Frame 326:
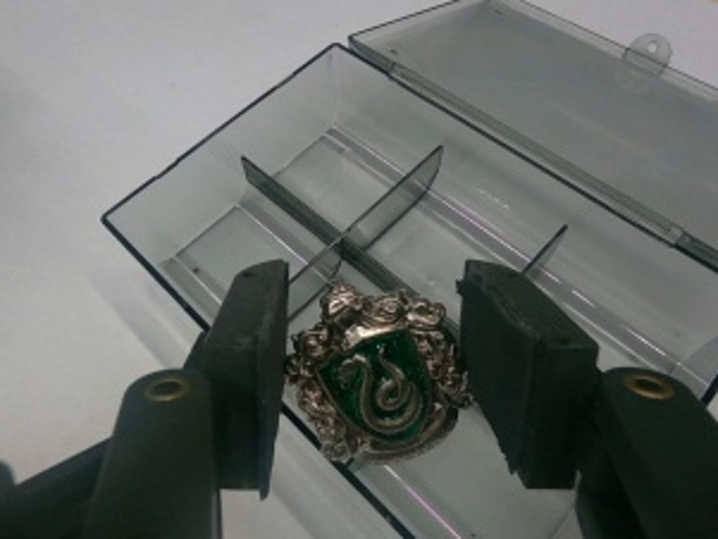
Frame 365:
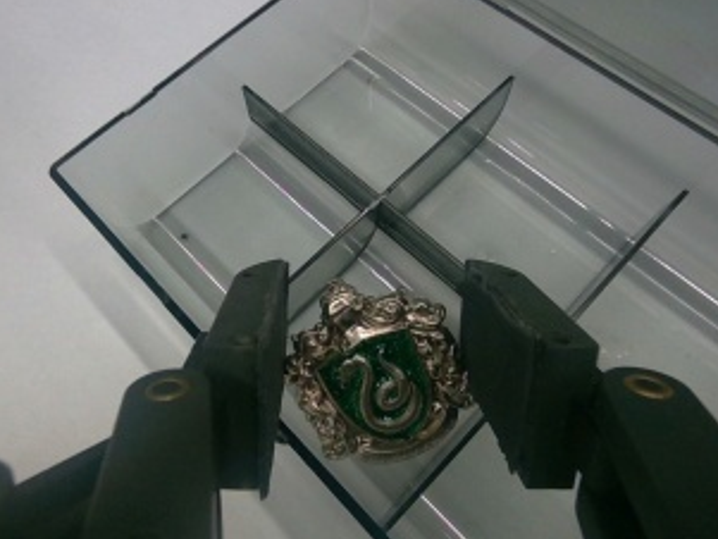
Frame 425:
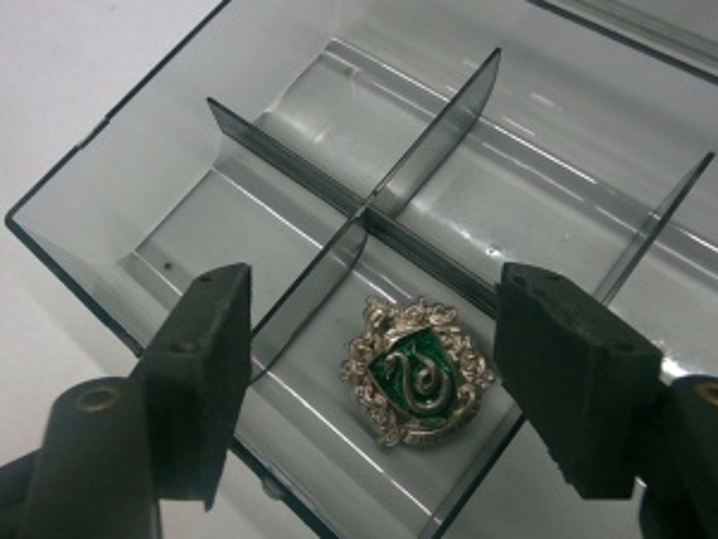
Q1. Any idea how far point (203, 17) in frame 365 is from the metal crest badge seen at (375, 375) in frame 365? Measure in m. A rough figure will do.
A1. 0.18

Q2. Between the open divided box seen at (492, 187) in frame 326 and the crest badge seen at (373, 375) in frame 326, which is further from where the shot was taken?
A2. open divided box

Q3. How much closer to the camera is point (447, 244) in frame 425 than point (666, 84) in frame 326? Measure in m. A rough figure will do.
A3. 0.11

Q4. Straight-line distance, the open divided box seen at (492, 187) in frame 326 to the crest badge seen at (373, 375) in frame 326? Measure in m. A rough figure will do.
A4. 0.16

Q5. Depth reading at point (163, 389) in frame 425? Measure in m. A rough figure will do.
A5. 0.06

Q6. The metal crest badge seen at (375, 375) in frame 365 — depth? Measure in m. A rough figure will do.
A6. 0.09

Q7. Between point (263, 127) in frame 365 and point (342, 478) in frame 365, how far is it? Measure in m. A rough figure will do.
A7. 0.12

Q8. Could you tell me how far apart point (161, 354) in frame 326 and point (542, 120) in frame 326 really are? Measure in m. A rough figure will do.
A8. 0.20

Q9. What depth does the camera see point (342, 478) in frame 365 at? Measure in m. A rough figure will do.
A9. 0.14

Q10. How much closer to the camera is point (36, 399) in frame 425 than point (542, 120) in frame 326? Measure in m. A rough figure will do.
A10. 0.10

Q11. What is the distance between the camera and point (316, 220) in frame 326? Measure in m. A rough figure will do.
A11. 0.21

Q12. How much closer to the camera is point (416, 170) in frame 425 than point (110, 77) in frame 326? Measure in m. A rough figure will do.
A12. 0.14

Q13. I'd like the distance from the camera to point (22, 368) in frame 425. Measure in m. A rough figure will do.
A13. 0.15

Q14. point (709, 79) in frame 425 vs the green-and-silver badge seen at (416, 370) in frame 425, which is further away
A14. point (709, 79) in frame 425

